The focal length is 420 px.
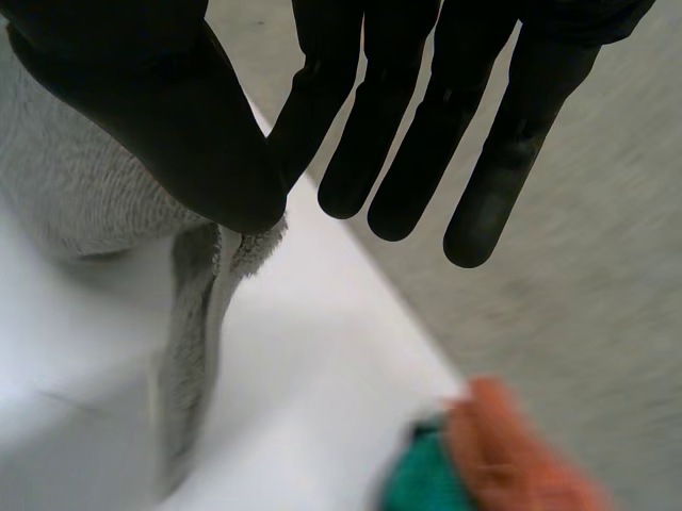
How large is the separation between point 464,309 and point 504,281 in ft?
0.243

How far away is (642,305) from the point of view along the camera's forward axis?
1.785 feet

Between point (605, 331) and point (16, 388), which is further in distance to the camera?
point (605, 331)

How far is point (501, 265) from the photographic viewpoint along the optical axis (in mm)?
612

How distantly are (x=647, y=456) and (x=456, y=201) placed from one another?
0.434 m

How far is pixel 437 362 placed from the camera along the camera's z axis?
0.654 metres

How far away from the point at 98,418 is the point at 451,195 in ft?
1.724

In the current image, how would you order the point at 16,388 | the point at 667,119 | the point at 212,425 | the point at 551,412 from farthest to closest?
the point at 551,412, the point at 667,119, the point at 212,425, the point at 16,388

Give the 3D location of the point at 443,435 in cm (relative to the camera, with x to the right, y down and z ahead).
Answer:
(9.6, 16.6, 37.8)

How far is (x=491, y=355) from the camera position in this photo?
2.091 ft

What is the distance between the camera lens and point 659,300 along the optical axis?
535 mm

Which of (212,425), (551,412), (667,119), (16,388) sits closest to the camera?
(16,388)

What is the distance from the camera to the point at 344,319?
529mm

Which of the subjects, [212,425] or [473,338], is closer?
[212,425]

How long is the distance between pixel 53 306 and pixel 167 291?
0.083 m

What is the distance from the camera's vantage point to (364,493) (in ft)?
1.199

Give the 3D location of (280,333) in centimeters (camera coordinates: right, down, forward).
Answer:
(-5.6, 8.2, 42.0)

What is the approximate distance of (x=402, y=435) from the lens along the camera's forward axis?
461 millimetres

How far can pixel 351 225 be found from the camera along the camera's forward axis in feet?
2.309

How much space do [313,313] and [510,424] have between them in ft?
0.773

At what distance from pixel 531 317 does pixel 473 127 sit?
0.943ft

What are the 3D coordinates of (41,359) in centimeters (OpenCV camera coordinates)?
(-17.6, 6.4, 24.7)

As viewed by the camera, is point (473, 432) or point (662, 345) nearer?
point (473, 432)
